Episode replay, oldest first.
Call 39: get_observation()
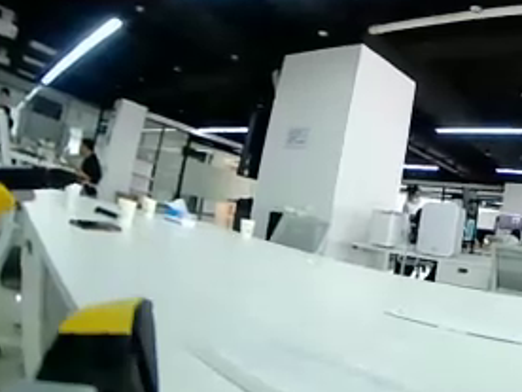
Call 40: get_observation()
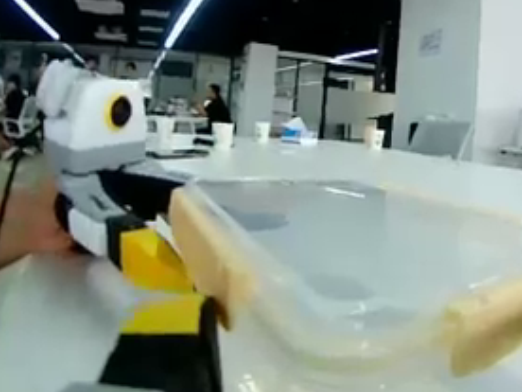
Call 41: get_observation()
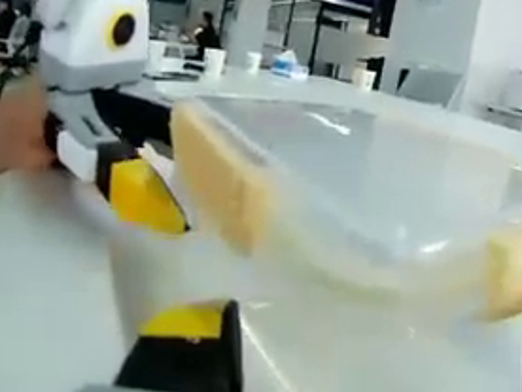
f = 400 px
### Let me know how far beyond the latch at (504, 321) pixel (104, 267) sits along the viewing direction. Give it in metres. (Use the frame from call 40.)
0.22 m

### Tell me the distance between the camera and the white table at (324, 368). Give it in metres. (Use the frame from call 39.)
0.45 m

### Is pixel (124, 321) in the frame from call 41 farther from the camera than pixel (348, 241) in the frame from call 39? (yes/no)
no

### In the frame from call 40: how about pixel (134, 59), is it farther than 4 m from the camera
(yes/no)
yes

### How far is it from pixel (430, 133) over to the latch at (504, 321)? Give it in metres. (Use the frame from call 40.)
2.01 m

